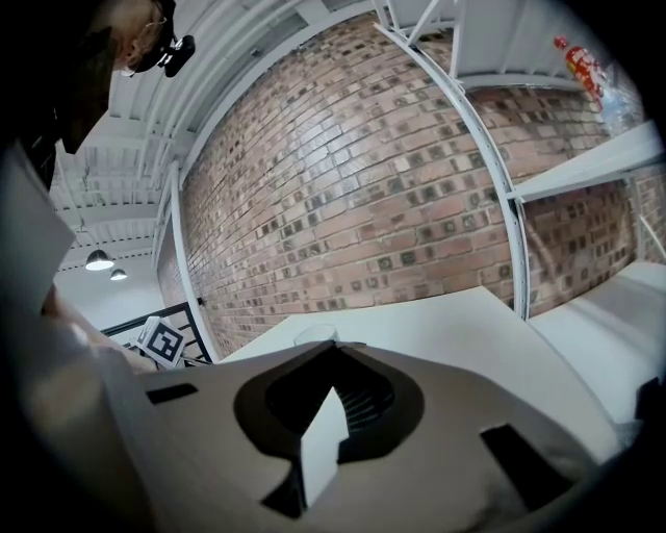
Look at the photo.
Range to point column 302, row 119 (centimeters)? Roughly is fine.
roughly 57 cm
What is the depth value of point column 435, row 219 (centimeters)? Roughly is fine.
roughly 43 cm
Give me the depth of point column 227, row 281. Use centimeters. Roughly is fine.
roughly 103 cm
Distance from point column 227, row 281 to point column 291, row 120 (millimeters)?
roughly 1104 mm
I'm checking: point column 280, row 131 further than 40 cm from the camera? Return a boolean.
true
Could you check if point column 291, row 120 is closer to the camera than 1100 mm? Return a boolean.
true
